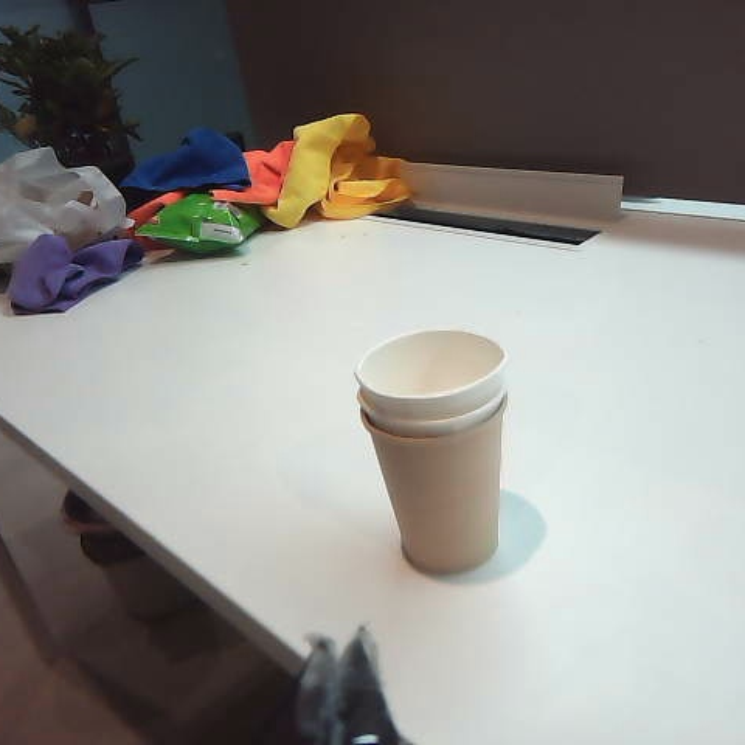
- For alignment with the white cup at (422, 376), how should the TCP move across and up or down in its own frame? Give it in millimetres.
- Right by 11 millimetres, down by 122 millimetres.
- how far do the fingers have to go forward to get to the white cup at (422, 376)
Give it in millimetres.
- 265 millimetres.
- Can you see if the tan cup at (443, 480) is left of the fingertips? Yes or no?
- No.
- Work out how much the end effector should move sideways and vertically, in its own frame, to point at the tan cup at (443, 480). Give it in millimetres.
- Right by 21 millimetres, down by 142 millimetres.
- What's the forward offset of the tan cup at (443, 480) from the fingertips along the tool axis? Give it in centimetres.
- 20.1 centimetres.
